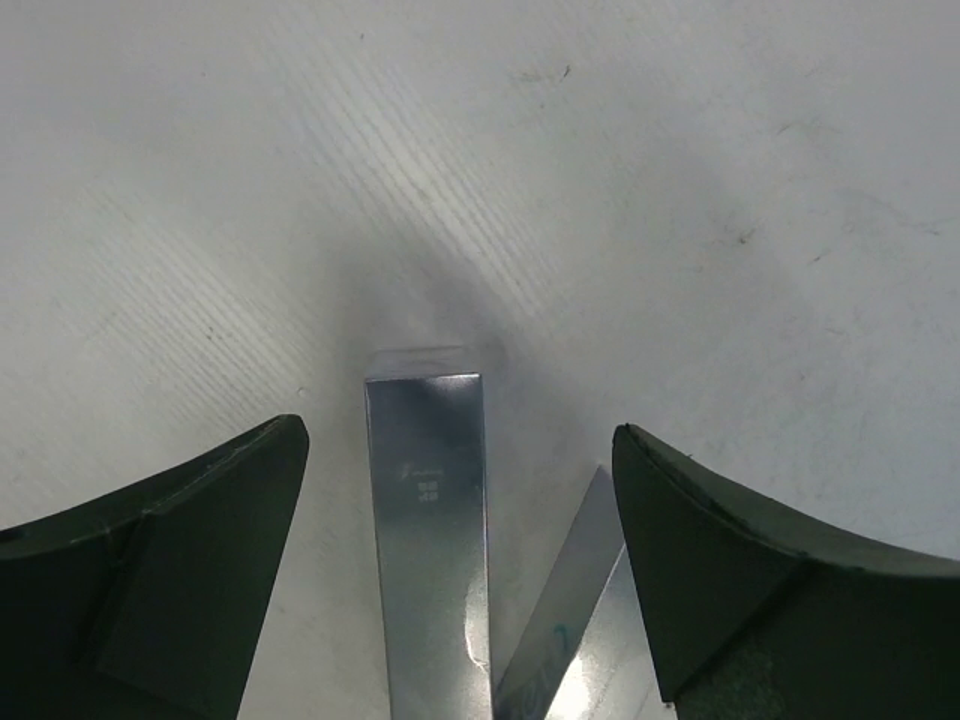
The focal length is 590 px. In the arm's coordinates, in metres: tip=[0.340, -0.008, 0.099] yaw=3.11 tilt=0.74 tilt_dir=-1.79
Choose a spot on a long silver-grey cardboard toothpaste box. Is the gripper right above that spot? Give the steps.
Long silver-grey cardboard toothpaste box: pixel (425, 393)
Going straight down, the gripper lands at: (441, 400)
Gap right in the image ≈ -0.005 m
Gap up in the image ≈ 0.002 m
Image right, in the arm's axes = (cos(yaw), sin(yaw)) = (cos(3.11), sin(3.11)) = (-1.000, 0.032)
Image up, in the arm's axes = (-sin(yaw), cos(yaw)) = (-0.032, -1.000)
Move = gap right * image right + gap up * image up = -0.005 * (-1.000, 0.032) + 0.002 * (-0.032, -1.000) = (0.005, -0.002) m
Goal = tip + move = (0.340, -0.008) + (0.005, -0.002) = (0.345, -0.010) m
Length of the move = sqrt(0.005^2 + (-0.002)^2) = 0.005 m
Lined up (within 0.02 m)? 0.005 < 0.02, so yes
